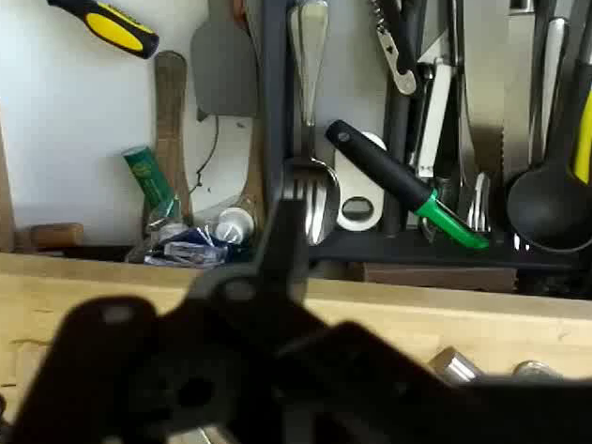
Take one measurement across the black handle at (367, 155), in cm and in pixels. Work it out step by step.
True size ≈ 10.9 cm
Edge pixels: (330, 124), (424, 203)
Size in the image = sqrt((424 - 330)^2 + (203 - 124)^2) = 123 px
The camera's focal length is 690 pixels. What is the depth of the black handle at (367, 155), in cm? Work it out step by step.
Depth = focal length * true size / size in the image = 690 * 10.9 / 123 = 61.1 cm
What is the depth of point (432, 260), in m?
0.648
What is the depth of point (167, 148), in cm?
63.0
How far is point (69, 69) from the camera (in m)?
0.599
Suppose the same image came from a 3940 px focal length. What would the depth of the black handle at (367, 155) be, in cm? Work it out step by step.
Depth = focal length * true size / size in the image = 3940 * 10.9 / 123 = 349.2 cm
